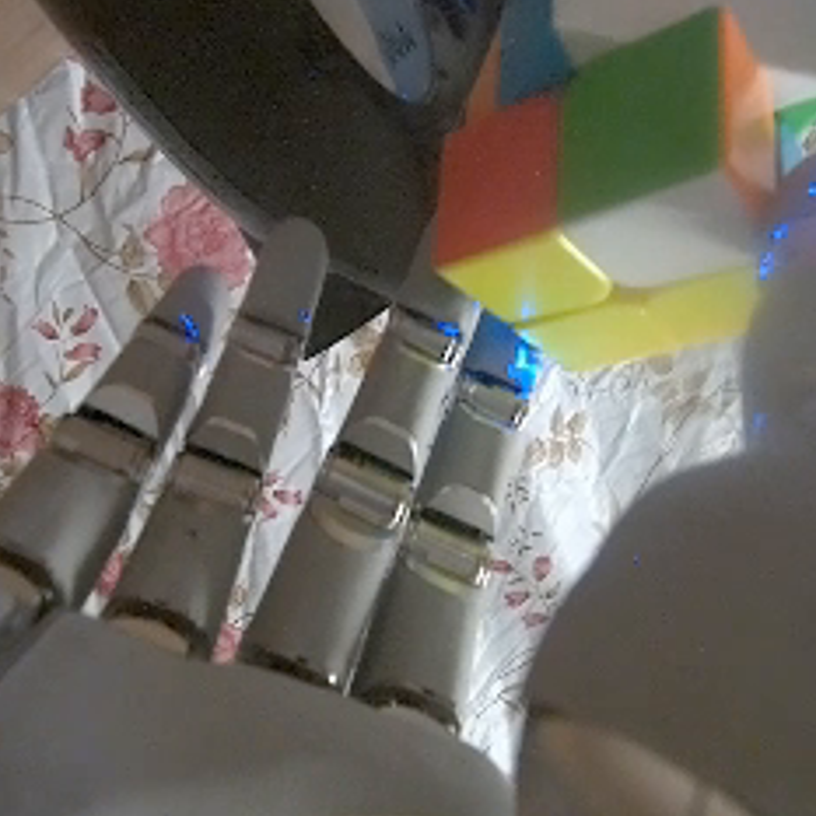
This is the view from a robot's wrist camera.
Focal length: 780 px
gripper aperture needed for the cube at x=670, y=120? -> 3 centimeters
